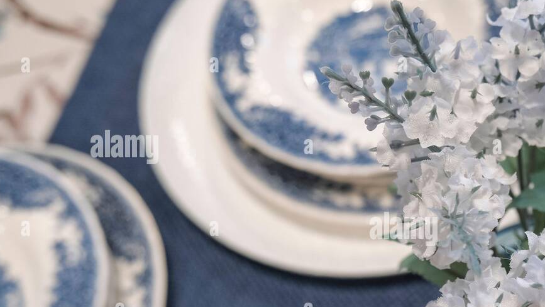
The estimated depth of the blue and white patterned plate at [308, 190] from the camera is 65 cm.
